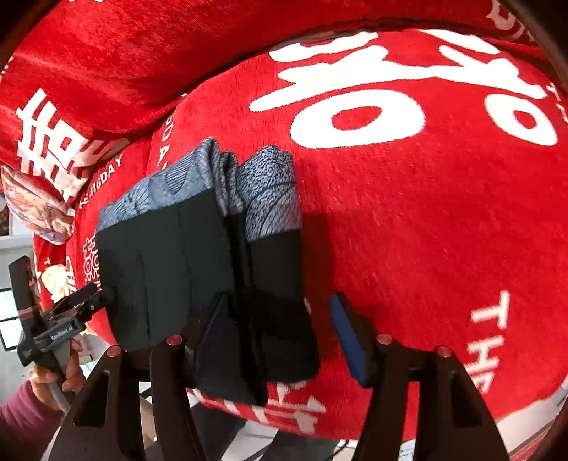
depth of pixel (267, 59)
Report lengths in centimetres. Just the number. 19.0
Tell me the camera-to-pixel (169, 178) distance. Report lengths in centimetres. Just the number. 13.4
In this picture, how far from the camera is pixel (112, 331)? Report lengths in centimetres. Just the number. 21.4
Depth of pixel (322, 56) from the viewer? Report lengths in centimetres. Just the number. 16.4
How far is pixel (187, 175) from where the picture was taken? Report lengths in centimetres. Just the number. 12.4
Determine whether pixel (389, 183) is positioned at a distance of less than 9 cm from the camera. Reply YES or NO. NO
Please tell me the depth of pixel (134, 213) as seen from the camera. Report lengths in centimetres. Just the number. 16.2
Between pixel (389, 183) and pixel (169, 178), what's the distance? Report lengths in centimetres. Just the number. 15.4
